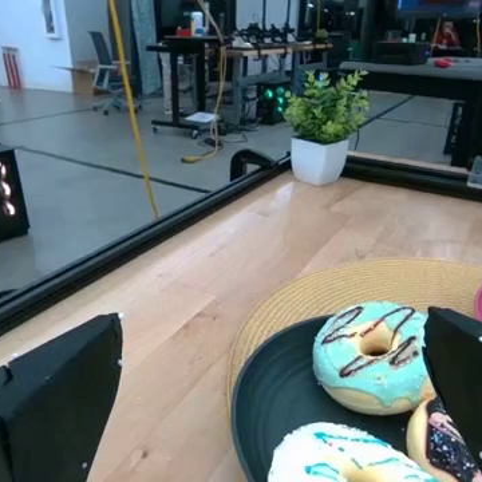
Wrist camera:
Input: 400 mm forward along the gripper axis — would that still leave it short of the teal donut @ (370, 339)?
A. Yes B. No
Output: B
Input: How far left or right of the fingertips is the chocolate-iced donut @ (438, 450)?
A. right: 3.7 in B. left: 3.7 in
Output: A
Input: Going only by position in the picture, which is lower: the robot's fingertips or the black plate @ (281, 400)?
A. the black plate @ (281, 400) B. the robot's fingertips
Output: A
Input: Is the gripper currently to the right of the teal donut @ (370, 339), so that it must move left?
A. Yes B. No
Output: B
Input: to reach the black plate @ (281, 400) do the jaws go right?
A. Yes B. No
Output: A
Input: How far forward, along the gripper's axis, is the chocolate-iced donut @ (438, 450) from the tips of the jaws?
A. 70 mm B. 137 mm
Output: A
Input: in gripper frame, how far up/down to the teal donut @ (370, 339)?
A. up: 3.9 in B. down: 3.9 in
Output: B
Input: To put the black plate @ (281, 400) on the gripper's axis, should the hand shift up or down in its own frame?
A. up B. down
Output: B
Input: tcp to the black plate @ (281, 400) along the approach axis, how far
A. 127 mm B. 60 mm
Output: A
